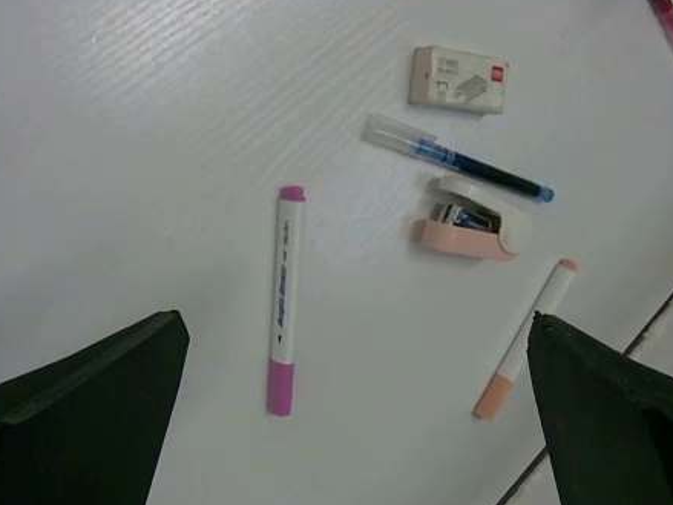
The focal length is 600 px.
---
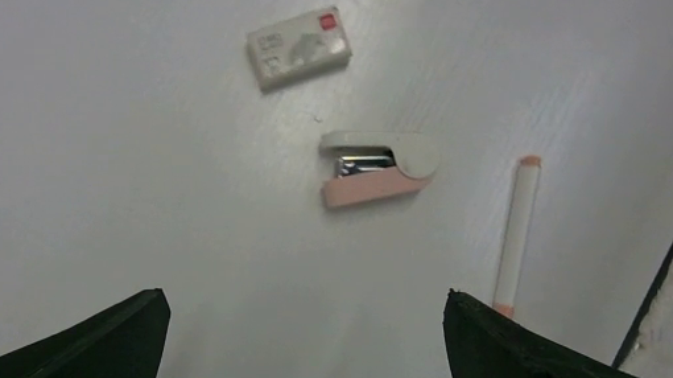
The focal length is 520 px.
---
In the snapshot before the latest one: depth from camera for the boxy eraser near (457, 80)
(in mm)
326
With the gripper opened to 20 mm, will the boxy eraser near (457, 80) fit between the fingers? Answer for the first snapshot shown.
nope
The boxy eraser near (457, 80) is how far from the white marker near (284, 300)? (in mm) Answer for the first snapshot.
150
